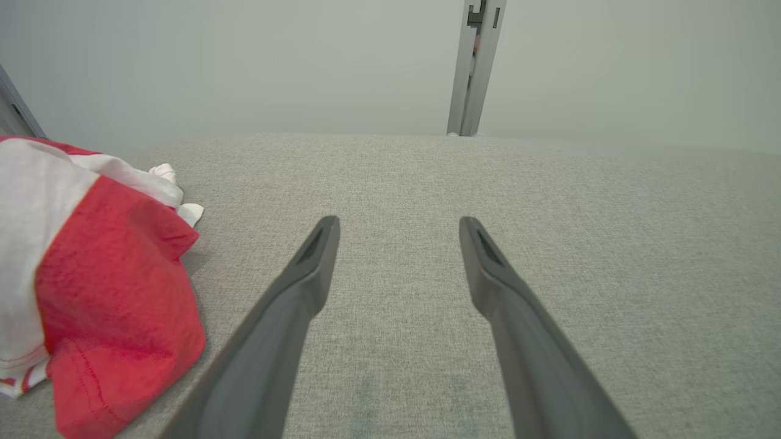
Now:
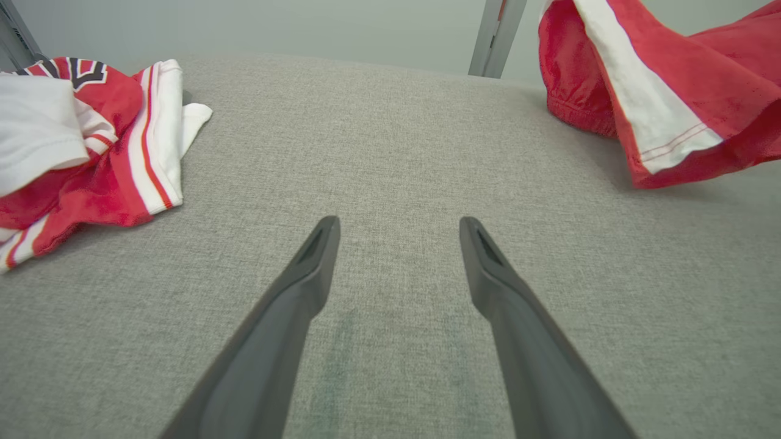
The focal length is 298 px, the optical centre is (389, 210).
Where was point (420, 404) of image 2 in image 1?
out of view
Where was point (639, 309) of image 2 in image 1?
[603, 383]
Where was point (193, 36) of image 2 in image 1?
[189, 112]
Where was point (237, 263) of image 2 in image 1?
hidden
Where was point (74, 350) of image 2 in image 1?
out of view
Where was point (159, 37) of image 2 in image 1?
[157, 115]
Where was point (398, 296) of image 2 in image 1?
[375, 393]
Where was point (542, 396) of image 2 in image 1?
on the gripper
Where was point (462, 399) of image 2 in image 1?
out of view
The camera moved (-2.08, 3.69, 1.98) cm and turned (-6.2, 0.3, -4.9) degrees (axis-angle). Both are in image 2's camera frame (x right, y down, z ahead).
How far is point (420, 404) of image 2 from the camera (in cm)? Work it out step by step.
In image 1: out of view, so can't triangulate
Depth ≈ 11.9 cm
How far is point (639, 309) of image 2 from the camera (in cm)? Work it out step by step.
In image 1: (603, 383)
Lens distortion: too large to triangulate
Depth ≈ 15.2 cm
